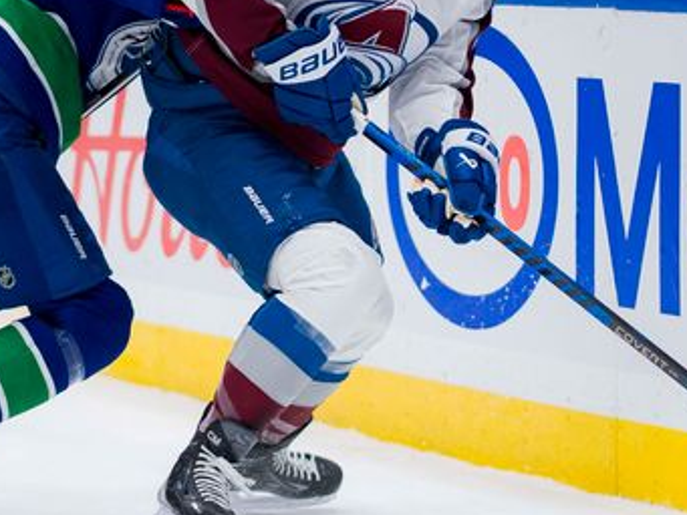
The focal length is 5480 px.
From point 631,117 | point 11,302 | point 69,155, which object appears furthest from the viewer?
point 69,155

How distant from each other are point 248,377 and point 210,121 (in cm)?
44

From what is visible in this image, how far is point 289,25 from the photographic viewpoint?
24.5ft

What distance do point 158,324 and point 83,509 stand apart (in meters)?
2.60

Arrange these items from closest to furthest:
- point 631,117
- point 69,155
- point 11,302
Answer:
point 11,302 < point 631,117 < point 69,155

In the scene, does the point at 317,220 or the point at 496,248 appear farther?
the point at 496,248

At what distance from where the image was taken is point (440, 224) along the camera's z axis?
25.2ft

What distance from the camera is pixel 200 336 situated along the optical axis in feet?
35.0

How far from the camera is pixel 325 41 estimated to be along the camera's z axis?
7.28 meters

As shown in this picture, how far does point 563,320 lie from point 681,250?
60cm

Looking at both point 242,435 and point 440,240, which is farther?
point 440,240

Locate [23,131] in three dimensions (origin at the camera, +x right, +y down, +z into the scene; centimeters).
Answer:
(-43, -17, 739)

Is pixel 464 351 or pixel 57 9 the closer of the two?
pixel 57 9

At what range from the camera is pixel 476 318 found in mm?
9328

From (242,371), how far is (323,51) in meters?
0.48

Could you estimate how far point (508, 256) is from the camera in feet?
30.2

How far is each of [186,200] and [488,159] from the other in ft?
1.58

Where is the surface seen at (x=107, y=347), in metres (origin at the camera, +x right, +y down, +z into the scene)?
(-0.32, 0.12, 7.38)

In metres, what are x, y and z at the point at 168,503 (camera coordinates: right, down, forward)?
(-0.24, 0.33, 7.41)

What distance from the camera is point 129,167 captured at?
11214 millimetres

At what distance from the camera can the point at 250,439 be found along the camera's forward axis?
7.52 m

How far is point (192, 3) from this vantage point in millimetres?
7374

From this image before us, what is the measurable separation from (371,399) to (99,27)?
2.38 m
